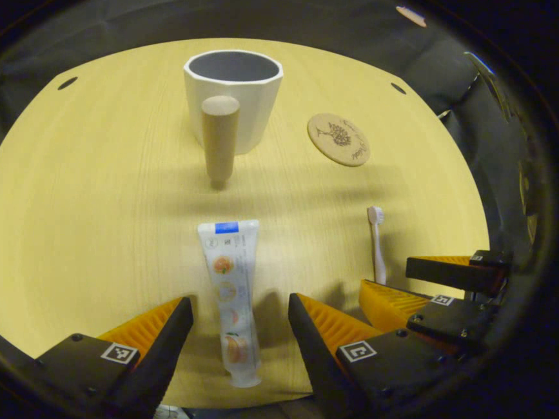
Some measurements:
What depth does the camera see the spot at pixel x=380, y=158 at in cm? Estimated at 27.3 centimeters.
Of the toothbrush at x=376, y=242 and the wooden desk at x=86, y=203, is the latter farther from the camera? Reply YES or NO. NO.
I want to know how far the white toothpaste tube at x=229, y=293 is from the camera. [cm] I'd say 15.0 centimeters.
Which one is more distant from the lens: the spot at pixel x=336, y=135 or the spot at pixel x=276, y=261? My answer is the spot at pixel x=336, y=135.
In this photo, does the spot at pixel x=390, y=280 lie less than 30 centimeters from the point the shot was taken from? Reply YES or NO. YES.
